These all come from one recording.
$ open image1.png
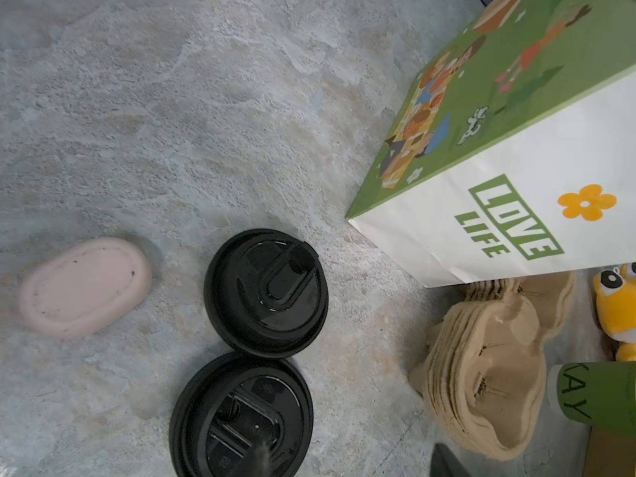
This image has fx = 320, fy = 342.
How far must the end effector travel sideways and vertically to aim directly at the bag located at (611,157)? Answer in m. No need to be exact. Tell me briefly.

Just 0.12 meters right and 0.07 meters up.

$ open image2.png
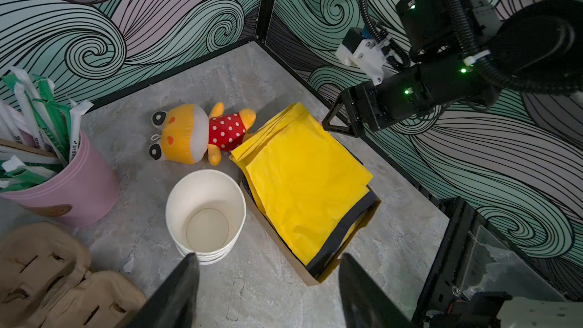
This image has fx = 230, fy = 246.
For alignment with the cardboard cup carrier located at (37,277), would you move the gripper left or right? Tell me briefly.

For the cardboard cup carrier located at (37,277), it's left.

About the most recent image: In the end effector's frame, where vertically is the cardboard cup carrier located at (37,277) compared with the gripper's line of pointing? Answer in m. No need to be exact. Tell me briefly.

The cardboard cup carrier located at (37,277) is 0.22 meters down.

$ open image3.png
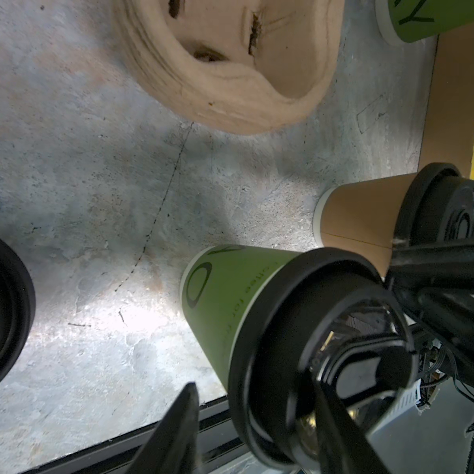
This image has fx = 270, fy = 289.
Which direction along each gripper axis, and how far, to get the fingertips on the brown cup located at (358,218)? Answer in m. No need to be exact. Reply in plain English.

0.08 meters right, 0.01 meters up and 0.12 meters forward in the gripper frame.

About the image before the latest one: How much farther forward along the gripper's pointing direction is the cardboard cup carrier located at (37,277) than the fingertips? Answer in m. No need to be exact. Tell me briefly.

Something like 0.14 meters.

